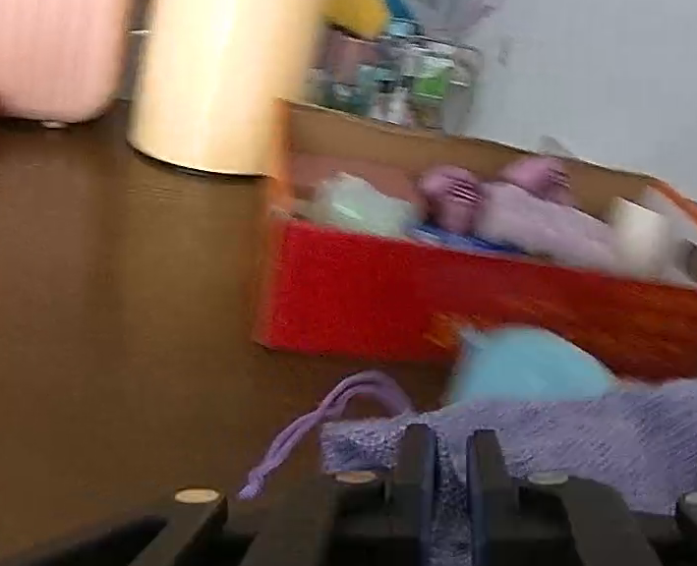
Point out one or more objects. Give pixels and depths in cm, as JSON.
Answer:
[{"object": "red box", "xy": [515, 294], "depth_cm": 36.6}]

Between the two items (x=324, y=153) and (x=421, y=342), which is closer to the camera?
(x=421, y=342)

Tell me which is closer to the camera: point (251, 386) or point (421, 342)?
point (251, 386)

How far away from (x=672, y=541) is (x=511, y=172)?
490mm

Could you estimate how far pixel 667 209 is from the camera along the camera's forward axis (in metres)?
0.567

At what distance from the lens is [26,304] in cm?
35.7

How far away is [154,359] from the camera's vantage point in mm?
343

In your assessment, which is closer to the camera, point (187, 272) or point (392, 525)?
point (392, 525)

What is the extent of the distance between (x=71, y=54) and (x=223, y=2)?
139mm

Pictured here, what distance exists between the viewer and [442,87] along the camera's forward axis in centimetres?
213.6

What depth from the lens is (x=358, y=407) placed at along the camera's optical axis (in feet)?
1.127

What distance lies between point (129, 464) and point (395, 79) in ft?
6.924

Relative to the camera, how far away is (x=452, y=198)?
0.521 metres

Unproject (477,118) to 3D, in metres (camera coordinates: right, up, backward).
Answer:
(0.385, 0.501, -2.174)

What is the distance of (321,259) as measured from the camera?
345 millimetres

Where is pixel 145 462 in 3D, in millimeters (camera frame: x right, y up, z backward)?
(-83, -71, -281)

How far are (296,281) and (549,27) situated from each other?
5.470 feet

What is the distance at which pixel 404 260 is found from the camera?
0.349 metres
